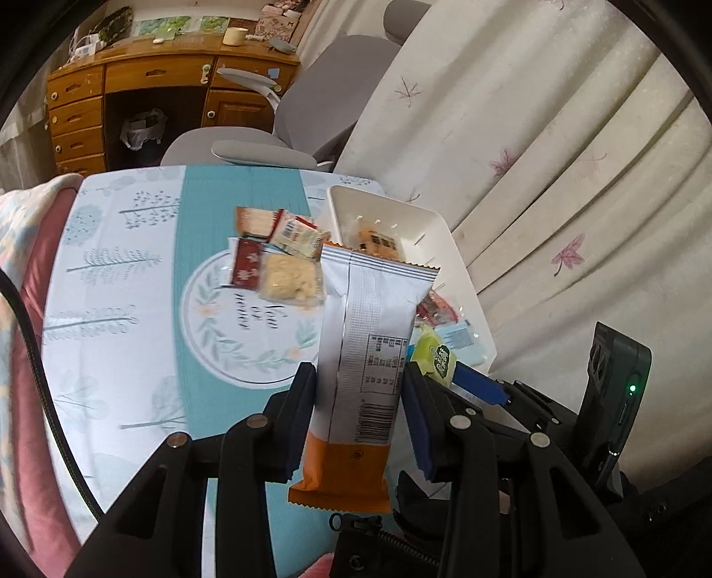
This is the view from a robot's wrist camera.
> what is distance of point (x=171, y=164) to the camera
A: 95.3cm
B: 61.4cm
B
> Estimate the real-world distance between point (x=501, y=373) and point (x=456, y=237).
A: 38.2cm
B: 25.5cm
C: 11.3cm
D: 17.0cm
B
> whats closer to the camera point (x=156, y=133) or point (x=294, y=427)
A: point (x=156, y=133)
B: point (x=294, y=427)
B
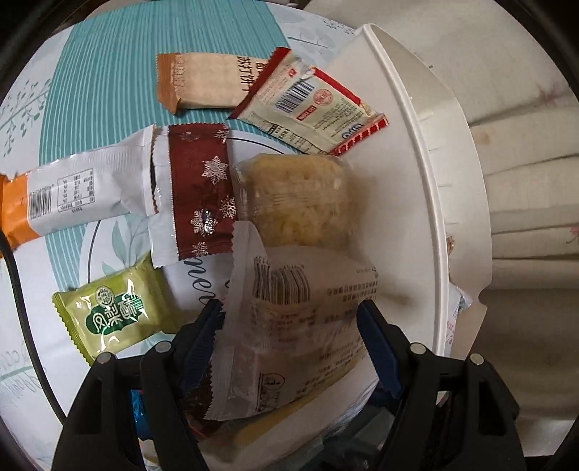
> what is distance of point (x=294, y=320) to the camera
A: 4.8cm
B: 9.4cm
B
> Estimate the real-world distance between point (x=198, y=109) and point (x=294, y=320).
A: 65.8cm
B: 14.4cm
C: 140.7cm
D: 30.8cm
B
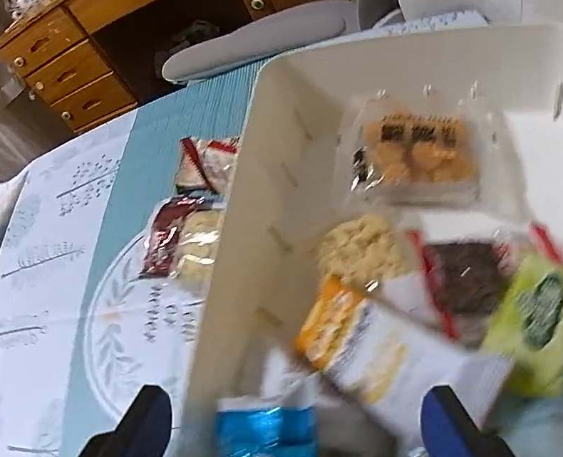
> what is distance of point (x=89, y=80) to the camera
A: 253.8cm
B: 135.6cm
B
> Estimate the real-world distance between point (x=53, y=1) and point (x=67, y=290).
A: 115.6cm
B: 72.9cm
A
